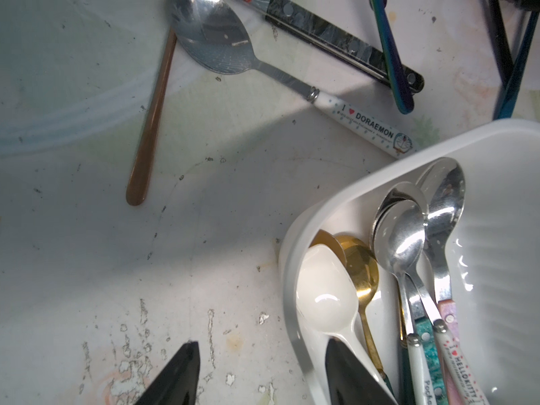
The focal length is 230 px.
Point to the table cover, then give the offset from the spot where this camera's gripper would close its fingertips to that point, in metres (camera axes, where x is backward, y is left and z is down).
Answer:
[50, 262], offset (-0.044, 0.136, -0.018)

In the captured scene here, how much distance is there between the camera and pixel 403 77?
5.98 inches

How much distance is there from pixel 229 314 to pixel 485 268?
201 millimetres

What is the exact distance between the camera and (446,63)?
0.172 metres

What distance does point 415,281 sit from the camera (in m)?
0.170

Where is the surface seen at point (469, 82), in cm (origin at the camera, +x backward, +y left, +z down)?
(-17.6, -14.8, -8.3)

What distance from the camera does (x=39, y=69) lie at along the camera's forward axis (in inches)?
5.18

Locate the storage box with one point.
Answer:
(523, 195)

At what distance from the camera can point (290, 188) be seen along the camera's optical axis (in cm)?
15.9

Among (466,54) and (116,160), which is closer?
(116,160)

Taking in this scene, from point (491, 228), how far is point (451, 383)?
113mm

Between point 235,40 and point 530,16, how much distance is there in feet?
0.733

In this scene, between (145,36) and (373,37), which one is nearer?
(145,36)

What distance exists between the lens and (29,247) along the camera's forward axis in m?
0.136

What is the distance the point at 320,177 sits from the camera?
16.2cm

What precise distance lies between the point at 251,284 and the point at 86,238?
0.359ft

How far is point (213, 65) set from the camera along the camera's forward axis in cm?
14.5

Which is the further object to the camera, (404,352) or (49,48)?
(404,352)

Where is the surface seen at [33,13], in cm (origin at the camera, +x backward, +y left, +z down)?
(-13.0, 13.5, -10.1)
